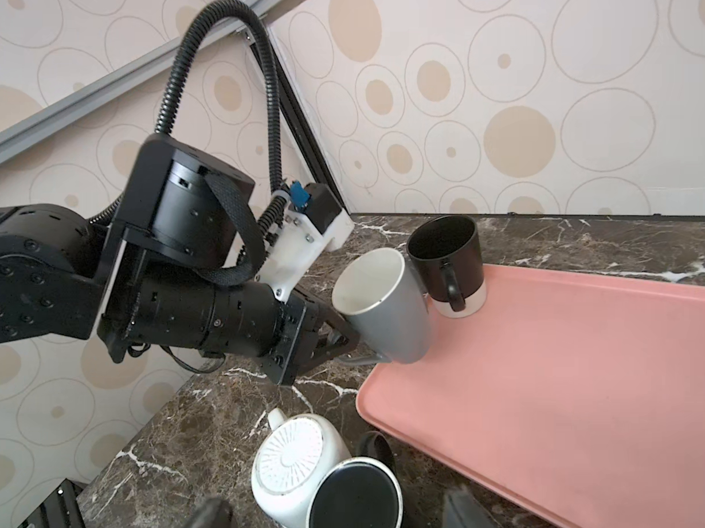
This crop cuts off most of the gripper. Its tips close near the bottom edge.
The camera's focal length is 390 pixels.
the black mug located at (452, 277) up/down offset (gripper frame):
down by 89 mm
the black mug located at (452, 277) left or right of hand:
right
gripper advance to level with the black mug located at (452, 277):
335 mm
